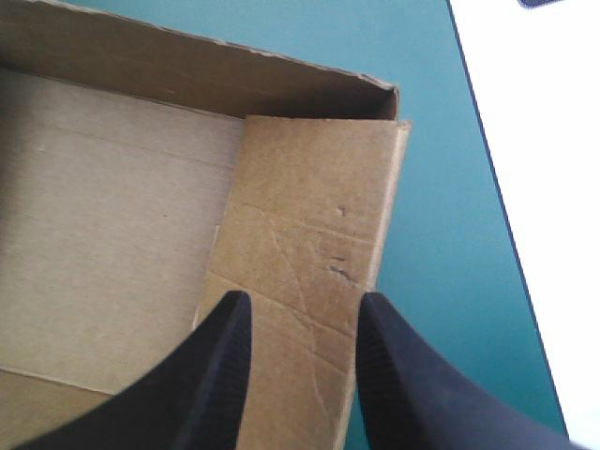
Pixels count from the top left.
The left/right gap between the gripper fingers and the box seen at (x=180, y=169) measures 0.075 metres to the left.
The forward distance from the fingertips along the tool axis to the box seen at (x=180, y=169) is 0.173 metres.
